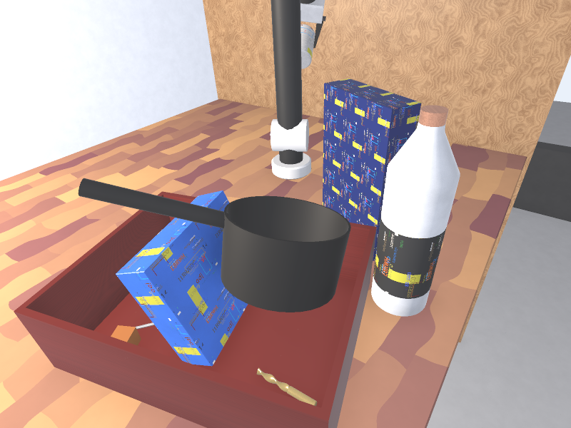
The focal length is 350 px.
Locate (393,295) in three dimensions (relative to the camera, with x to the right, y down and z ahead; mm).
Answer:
(163, 123, 526)

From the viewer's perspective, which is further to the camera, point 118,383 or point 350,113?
point 350,113

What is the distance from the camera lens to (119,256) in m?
0.57

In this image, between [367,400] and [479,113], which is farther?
[479,113]

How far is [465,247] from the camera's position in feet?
2.19

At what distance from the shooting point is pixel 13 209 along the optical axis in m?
0.87

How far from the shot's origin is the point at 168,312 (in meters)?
0.43

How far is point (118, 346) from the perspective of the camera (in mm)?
383

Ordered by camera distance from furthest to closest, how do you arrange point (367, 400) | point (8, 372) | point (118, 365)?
point (8, 372)
point (367, 400)
point (118, 365)

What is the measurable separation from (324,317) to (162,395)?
0.25 metres

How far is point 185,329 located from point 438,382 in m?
0.33

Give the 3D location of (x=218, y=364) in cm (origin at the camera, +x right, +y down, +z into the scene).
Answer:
(-9.3, 21.1, 48.7)

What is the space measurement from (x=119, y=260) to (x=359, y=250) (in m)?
0.39

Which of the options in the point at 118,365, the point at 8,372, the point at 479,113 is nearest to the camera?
the point at 118,365

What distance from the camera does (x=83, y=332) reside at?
0.40 m

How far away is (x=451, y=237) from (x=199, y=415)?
0.55m

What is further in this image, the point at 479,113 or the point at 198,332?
the point at 479,113

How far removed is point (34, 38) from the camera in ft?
6.81

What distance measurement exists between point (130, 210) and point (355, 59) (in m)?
0.82

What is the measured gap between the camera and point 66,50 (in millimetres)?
2212

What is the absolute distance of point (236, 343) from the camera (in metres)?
0.51

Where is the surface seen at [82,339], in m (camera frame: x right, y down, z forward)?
(-0.236, 0.146, 0.405)

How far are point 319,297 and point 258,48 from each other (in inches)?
45.56
